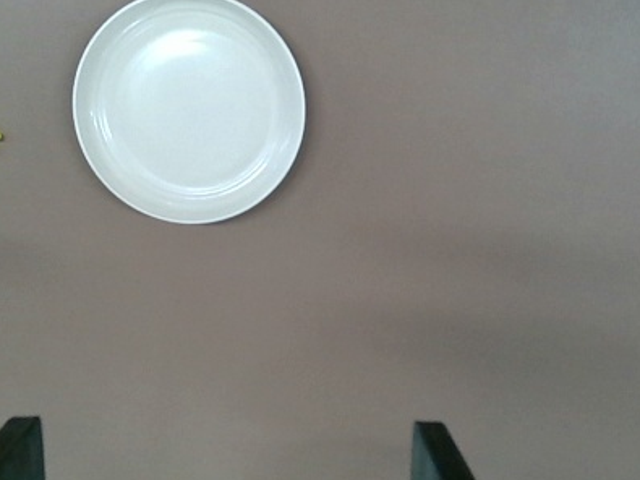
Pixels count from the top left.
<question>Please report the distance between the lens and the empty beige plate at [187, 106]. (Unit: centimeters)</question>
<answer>I'd estimate 54.2 cm.</answer>
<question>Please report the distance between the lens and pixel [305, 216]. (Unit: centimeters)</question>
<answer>I'd estimate 58.1 cm.</answer>
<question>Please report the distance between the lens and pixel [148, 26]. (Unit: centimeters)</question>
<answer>I'd estimate 51.6 cm.</answer>
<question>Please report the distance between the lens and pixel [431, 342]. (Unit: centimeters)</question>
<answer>I'd estimate 62.2 cm.</answer>
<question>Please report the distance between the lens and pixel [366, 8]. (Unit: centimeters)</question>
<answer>I'd estimate 53.3 cm.</answer>
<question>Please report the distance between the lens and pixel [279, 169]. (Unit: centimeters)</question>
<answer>I'd estimate 55.2 cm.</answer>
